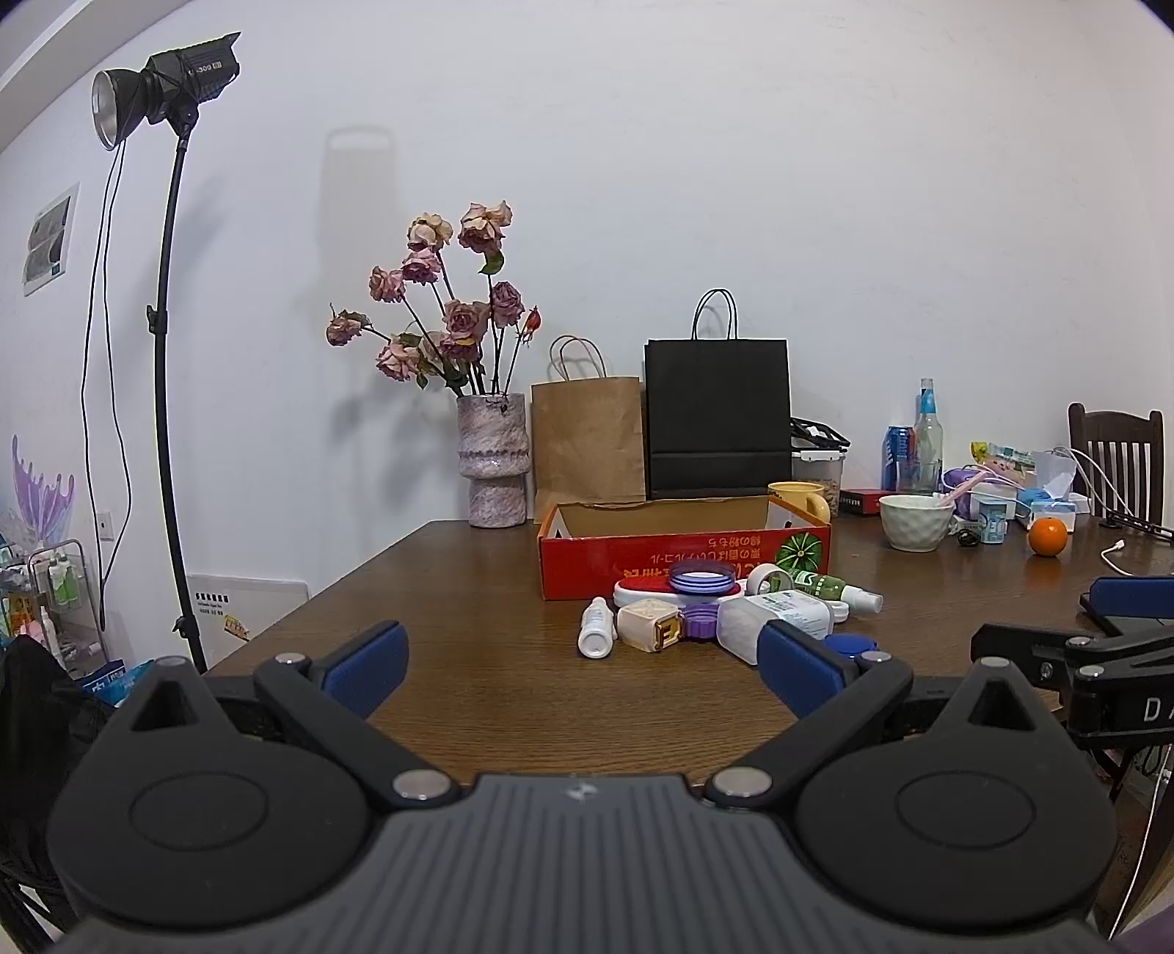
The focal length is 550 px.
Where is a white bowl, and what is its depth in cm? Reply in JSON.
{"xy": [915, 525], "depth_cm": 67.3}
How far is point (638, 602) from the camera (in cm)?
49.1
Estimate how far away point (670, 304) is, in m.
1.021
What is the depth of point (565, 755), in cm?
31.5
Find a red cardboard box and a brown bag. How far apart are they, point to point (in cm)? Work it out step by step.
Red cardboard box: pixel (588, 544), depth ~ 58.7 cm
Brown bag: pixel (588, 422), depth ~ 100.6 cm
Offset in the image plane ~ 18.3 cm
Depth offset = 100.6 - 58.7 = 41.9 cm
Straight-line distance = sqrt(offset in the image plane**2 + depth offset**2) = sqrt(18.3**2 + 41.9**2) = 45.7 cm
